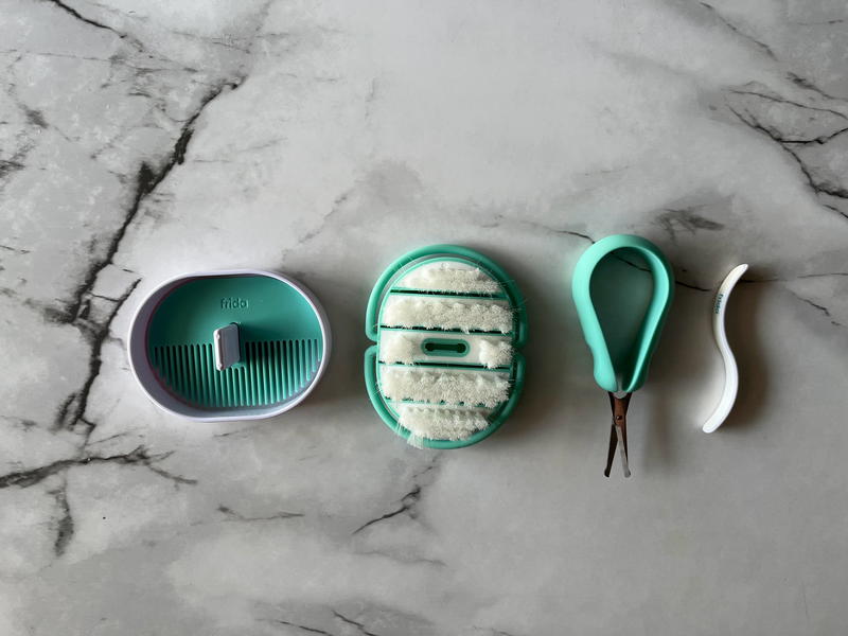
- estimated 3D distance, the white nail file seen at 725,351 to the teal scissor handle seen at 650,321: 38 millimetres
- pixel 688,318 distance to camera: 315 millimetres
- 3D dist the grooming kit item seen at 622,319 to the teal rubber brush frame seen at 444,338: 76 millimetres
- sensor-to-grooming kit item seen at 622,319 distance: 309 millimetres
